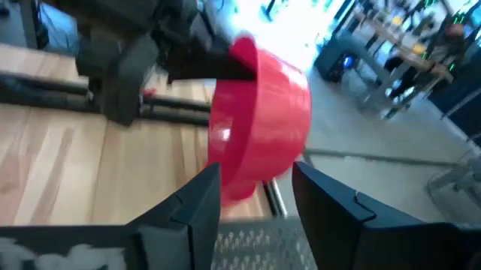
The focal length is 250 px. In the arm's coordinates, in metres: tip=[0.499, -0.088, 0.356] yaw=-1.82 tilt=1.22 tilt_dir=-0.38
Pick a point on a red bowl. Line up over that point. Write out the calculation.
Red bowl: at (262, 112)
Where the gripper would land: below the picture
Gap right in the picture ≈ 0.012 m
Gap up in the picture ≈ 0.073 m
Picture right, in the arm's axes = (cos(yaw), sin(yaw)) = (cos(-1.82), sin(-1.82)) = (-0.247, -0.969)
Picture up, in the arm's axes = (-sin(yaw), cos(yaw)) = (0.969, -0.247)
Move = gap right × picture right + gap up × picture up = 0.012 × (-0.247, -0.969) + 0.073 × (0.969, -0.247) = (0.068, -0.030) m
New position = tip + move = (0.499, -0.088) + (0.068, -0.030) = (0.567, -0.118) m
Length of the move = √(0.068² + (-0.030)²) = 0.074 m
Lined up before moving (within 0.02 m)? 0.074 ≥ 0.02, so no
